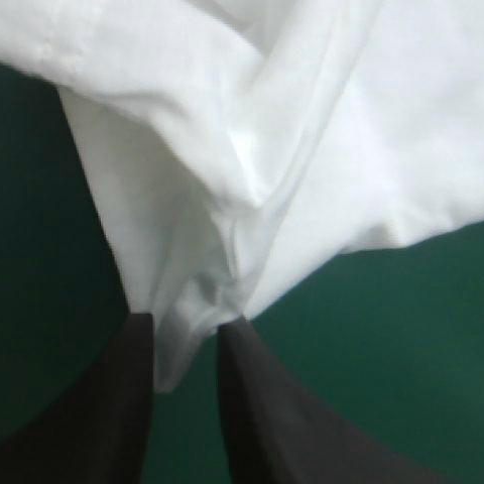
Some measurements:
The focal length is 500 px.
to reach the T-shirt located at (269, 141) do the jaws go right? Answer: yep
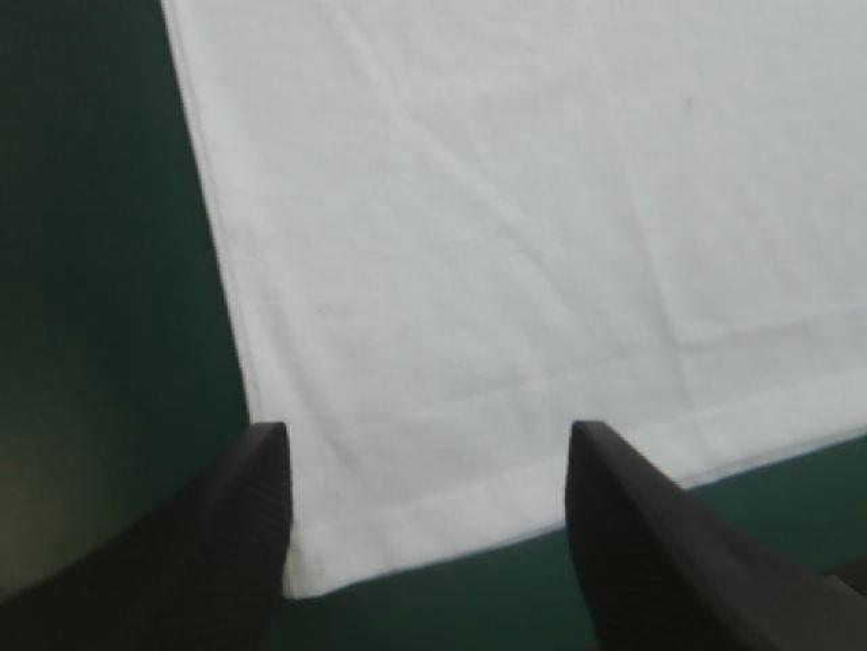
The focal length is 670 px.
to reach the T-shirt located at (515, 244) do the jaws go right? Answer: yep
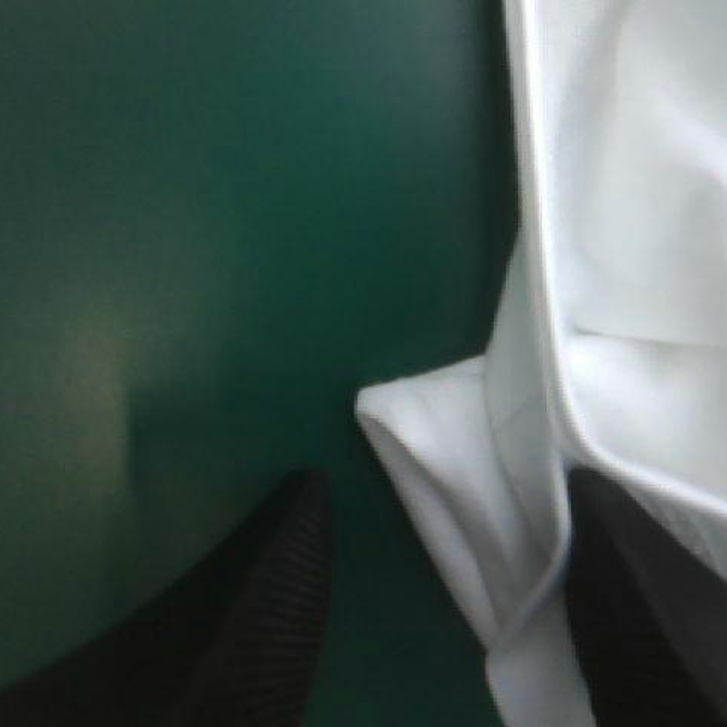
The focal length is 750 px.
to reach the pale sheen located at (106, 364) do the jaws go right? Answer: nope
